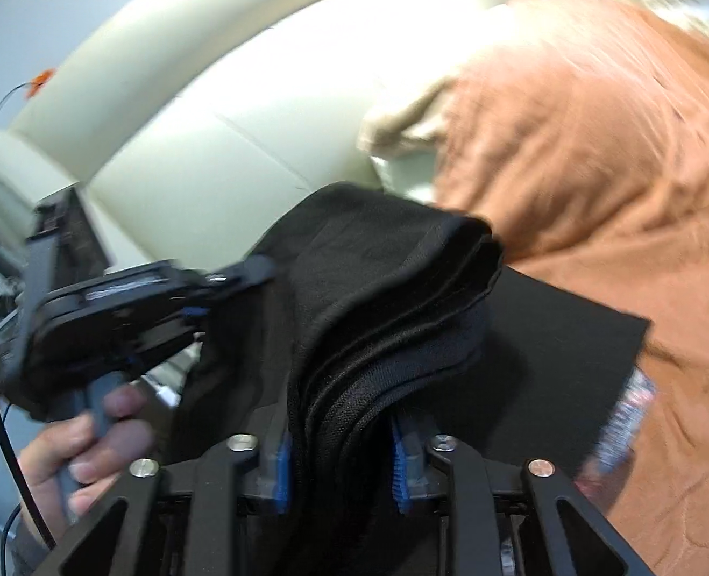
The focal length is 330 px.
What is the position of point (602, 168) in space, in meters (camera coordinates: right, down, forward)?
(0.201, -0.098, 0.203)

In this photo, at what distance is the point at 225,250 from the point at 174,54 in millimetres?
357

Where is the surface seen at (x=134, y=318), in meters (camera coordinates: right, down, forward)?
(-0.099, 0.013, 0.127)

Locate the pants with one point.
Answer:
(562, 341)

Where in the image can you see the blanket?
(616, 147)

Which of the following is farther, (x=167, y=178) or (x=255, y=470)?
(x=167, y=178)

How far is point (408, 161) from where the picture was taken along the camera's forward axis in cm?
37.2

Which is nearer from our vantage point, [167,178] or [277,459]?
[277,459]

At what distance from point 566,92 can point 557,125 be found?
4.1cm

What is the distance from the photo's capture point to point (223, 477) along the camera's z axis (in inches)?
2.51

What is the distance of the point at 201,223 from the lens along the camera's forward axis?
421 millimetres

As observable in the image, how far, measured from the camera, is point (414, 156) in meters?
0.361

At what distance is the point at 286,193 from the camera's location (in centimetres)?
45.8

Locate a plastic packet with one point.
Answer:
(626, 422)

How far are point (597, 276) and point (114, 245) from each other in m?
0.553

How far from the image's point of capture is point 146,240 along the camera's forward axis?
0.396m

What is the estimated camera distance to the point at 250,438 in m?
0.079

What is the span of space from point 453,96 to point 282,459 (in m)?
0.330

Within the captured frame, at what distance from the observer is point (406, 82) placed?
344 mm

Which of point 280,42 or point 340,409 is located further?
point 280,42
